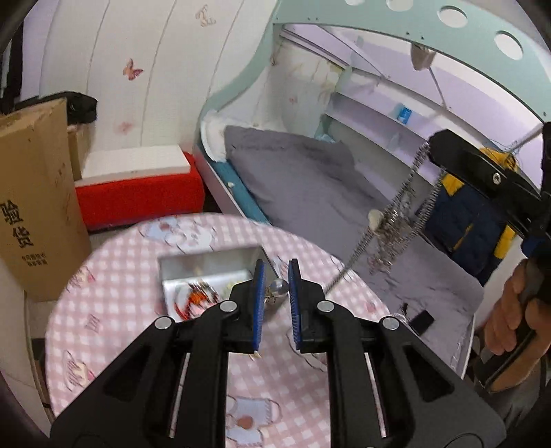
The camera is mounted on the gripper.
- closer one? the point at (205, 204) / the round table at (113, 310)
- the round table at (113, 310)
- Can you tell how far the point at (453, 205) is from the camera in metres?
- 0.943 meters
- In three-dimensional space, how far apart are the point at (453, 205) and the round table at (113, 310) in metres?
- 1.475 meters
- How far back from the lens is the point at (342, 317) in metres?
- 0.071 meters
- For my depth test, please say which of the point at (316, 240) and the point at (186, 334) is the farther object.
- the point at (316, 240)
